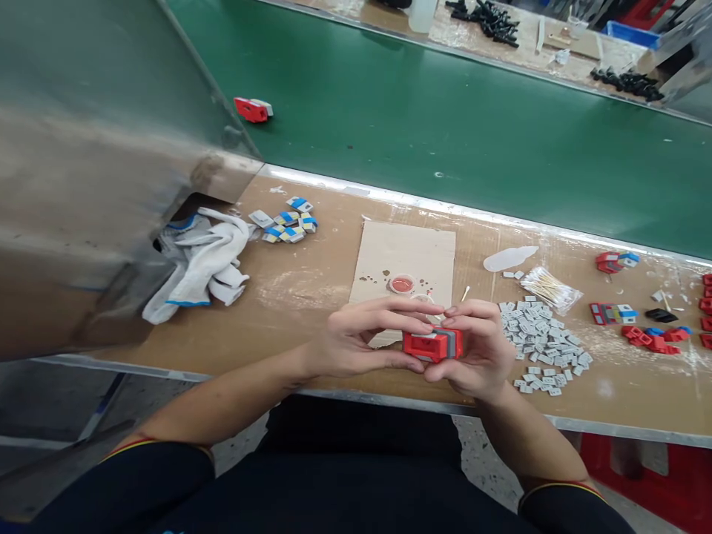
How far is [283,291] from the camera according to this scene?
0.357m

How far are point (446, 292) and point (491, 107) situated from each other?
600 millimetres

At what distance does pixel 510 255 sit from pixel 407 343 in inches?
9.63

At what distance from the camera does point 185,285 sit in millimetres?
294

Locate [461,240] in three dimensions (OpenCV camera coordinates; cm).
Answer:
(18.2, -6.2, 37.4)

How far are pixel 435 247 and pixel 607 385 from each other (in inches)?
15.55

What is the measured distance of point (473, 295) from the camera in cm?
34.4

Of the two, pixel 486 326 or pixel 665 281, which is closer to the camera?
pixel 486 326

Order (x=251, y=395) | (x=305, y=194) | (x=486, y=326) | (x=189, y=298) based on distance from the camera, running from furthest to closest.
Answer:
1. (x=305, y=194)
2. (x=189, y=298)
3. (x=251, y=395)
4. (x=486, y=326)

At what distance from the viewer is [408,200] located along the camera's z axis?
0.407 metres

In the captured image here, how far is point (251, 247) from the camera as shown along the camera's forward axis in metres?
0.382

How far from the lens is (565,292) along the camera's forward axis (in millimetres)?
324

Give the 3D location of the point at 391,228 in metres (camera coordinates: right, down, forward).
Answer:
(0.061, -0.084, 0.380)

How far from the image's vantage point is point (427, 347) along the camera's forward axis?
17.2cm

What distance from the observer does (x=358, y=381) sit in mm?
315

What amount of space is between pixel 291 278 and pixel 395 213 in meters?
0.217

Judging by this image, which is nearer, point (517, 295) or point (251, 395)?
point (251, 395)

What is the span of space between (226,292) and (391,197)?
1.045ft

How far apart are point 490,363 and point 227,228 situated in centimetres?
37.1

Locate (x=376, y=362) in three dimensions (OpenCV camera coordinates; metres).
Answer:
(0.018, 0.102, 0.188)

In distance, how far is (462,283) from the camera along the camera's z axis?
35.1cm

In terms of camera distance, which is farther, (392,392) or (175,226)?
(175,226)

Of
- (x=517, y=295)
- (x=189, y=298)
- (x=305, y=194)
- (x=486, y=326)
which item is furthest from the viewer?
(x=305, y=194)
